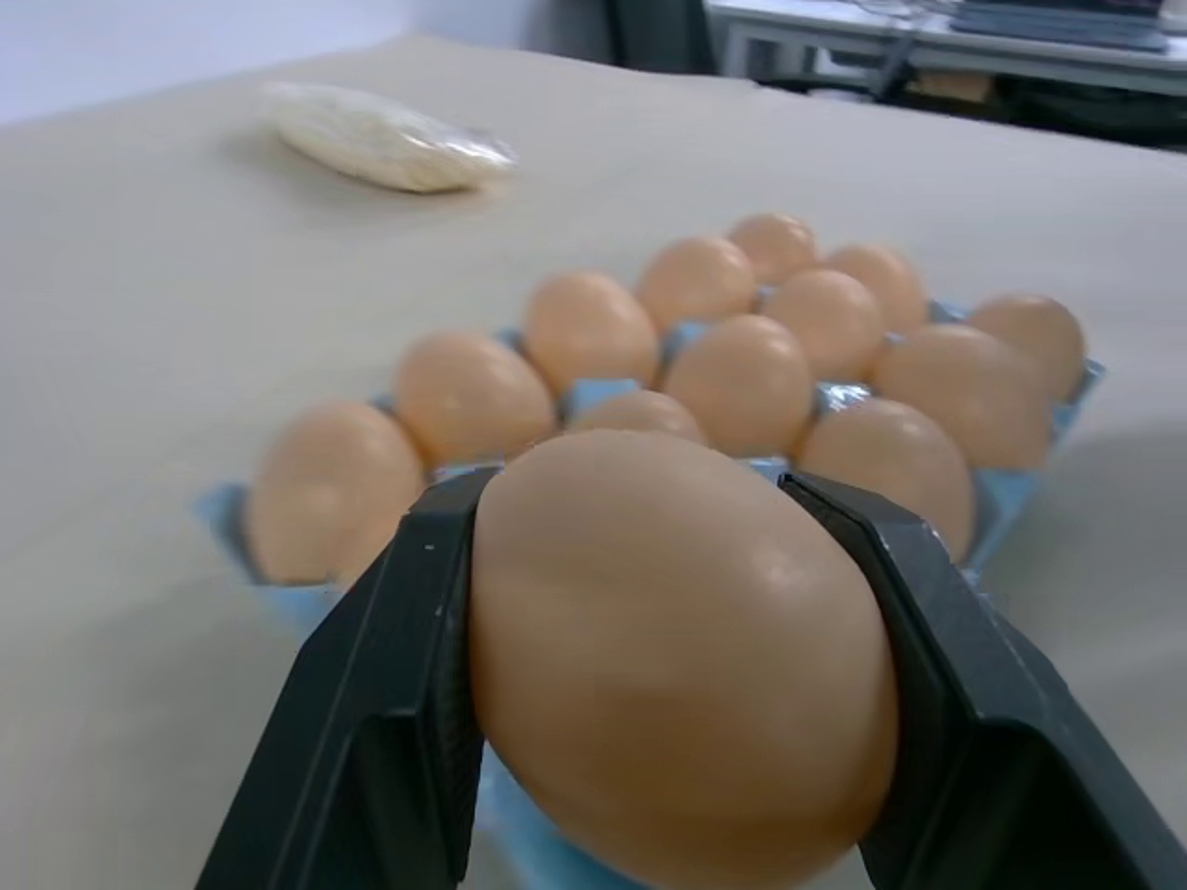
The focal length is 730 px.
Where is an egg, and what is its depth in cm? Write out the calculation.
Location: (681, 668)
Opposite edges: (472, 660), (891, 660)
Size in the image = 891 − 472 = 419 px
Physical size ≈ 4.0 cm
Distance = focal length × physical size ÷ size in the image = 730 × 4.0 ÷ 419 = 7.0 cm
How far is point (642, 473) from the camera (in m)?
0.076
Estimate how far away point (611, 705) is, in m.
0.065
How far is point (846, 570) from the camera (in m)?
0.071
